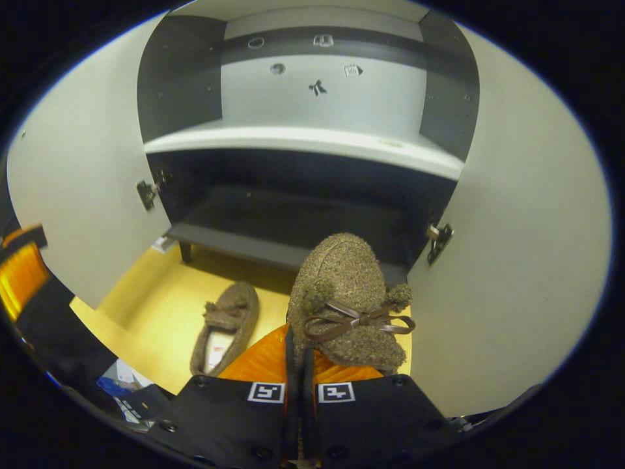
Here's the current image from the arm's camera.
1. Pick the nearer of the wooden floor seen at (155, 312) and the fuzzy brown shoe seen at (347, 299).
fuzzy brown shoe
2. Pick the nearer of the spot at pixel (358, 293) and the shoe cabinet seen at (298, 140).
spot at pixel (358, 293)
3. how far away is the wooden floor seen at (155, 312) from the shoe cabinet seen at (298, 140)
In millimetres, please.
424
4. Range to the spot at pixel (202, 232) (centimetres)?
34.2
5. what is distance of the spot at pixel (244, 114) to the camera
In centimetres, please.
43.8
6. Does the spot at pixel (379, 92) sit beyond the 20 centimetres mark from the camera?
Yes.
